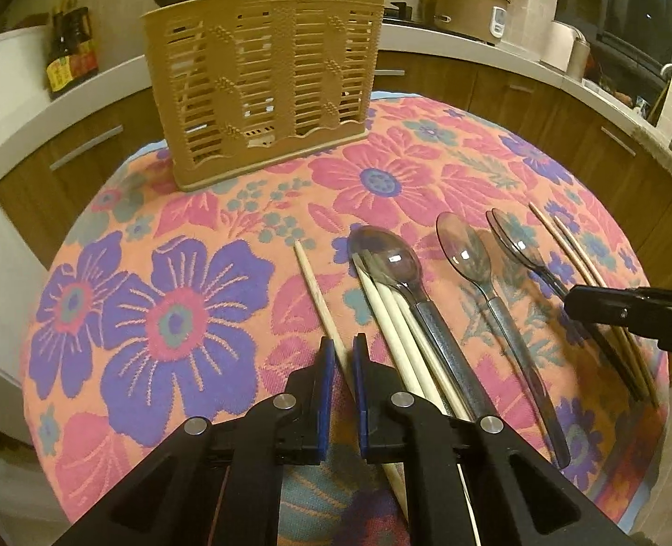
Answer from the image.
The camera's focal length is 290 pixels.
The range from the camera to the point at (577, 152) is 64.6 cm.
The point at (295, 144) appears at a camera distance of 22.1 cm.
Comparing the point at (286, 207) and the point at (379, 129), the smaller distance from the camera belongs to the point at (286, 207).
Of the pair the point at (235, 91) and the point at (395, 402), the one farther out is the point at (235, 91).
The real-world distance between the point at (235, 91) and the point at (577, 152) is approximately 104.5 cm.
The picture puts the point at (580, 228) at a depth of 20.3 cm.
